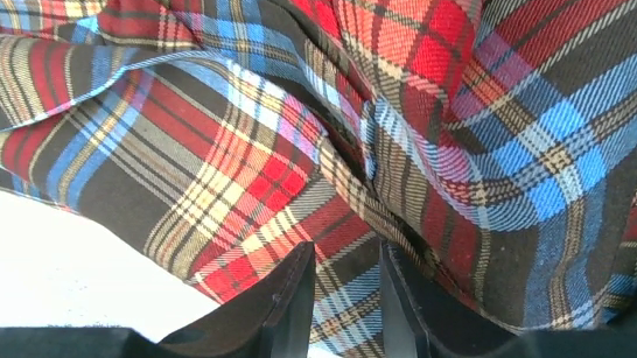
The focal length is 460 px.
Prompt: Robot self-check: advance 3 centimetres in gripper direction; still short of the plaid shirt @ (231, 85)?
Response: yes

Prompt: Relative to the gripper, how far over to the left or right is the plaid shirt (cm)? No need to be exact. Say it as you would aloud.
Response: left by five centimetres

